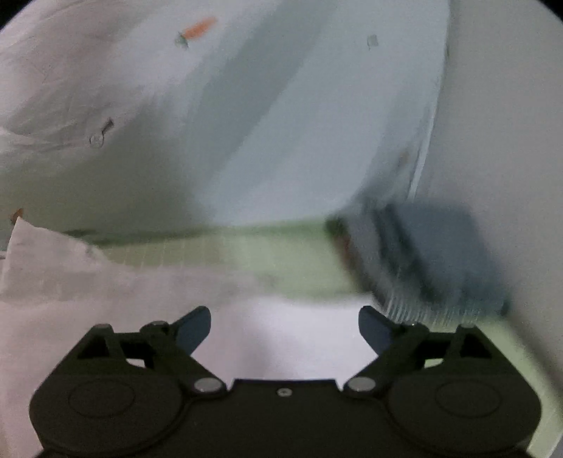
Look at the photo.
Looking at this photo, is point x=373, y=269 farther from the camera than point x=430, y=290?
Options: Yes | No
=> Yes
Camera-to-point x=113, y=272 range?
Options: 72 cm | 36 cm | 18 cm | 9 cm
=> 36 cm
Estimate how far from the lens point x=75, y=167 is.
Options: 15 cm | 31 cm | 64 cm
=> 31 cm
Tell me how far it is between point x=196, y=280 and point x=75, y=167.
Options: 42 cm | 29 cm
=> 29 cm
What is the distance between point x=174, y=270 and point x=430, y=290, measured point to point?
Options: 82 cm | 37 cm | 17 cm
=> 37 cm
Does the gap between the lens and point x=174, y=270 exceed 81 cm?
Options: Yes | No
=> No
